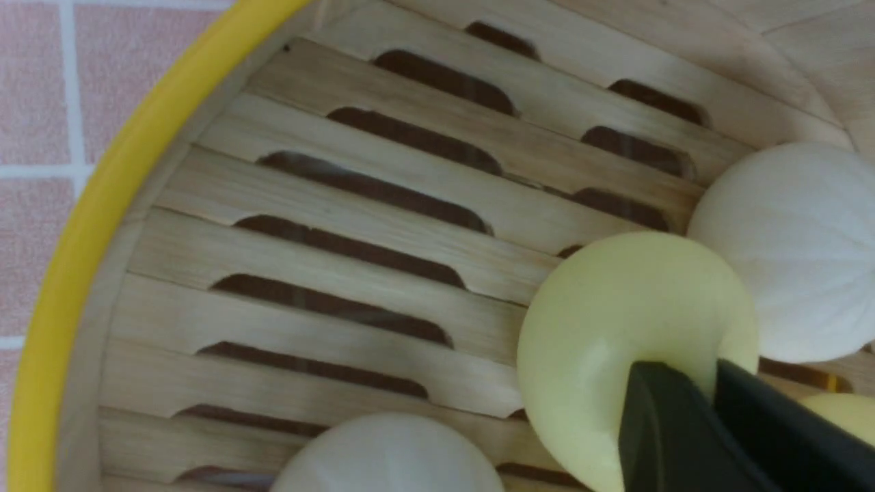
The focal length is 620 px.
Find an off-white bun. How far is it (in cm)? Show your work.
Location: (787, 240)
Opposite edges: (781, 145), (781, 361)
Size in pixels = 361 − 145 = 216 px
True size ≈ 5.1 cm
Depth = focal length × true size / size in pixels = 620 × 5.1 / 216 = 14.6 cm
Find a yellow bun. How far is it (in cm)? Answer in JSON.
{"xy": [614, 322], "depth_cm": 11.0}
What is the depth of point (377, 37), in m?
0.135
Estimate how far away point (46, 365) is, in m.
0.089
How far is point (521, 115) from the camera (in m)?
0.147
